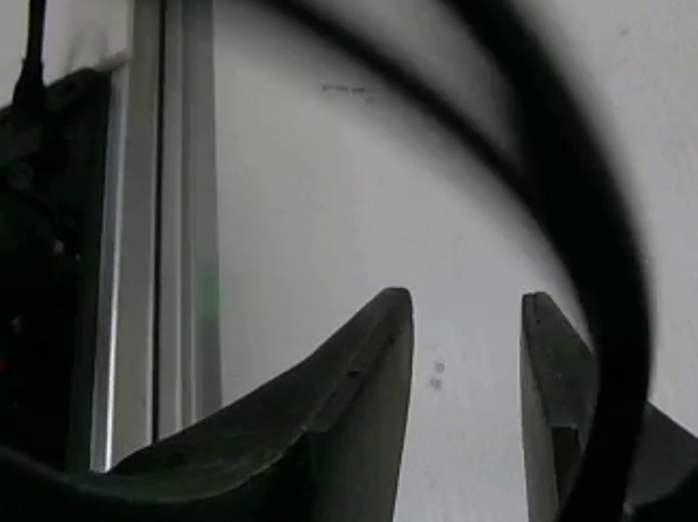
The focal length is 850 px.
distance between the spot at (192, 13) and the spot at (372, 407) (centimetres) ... 34.3
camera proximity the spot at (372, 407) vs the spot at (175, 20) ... spot at (372, 407)
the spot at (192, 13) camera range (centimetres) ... 41.6
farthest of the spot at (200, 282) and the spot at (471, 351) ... spot at (200, 282)
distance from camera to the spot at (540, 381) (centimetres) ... 9.9
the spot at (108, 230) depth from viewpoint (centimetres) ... 36.8
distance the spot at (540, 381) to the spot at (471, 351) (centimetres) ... 16.7
